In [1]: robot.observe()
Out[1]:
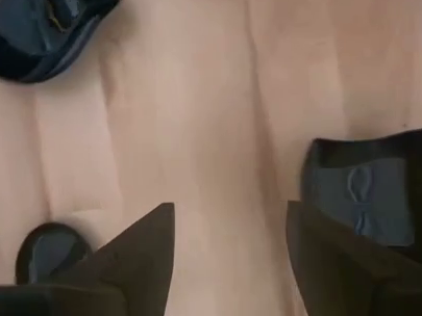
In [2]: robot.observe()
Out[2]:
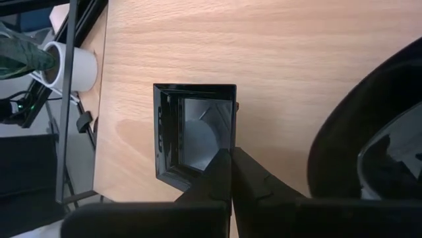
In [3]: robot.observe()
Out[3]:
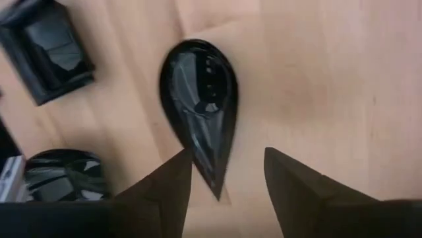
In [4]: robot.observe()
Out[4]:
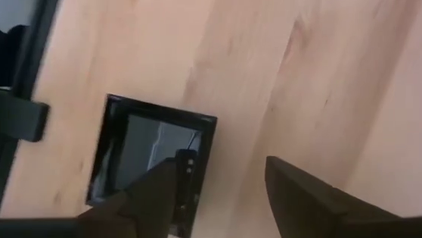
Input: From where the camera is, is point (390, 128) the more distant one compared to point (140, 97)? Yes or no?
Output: No
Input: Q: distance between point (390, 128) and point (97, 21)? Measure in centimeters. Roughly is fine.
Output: 17 centimetres
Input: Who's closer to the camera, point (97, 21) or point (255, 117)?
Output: Point (255, 117)
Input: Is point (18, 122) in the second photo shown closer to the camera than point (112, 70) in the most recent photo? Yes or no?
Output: No
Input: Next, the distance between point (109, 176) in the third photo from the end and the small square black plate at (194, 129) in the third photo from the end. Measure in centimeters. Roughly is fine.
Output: 12 centimetres
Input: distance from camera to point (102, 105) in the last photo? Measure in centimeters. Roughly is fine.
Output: 15 centimetres
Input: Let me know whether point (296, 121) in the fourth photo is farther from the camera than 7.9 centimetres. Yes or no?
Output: Yes
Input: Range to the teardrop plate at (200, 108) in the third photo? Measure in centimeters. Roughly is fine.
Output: 13 centimetres
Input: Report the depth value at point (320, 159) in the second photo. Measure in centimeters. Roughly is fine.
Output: 9 centimetres
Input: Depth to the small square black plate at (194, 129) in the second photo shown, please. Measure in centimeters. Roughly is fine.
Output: 13 centimetres
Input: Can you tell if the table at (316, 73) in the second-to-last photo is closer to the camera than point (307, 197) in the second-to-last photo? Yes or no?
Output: No
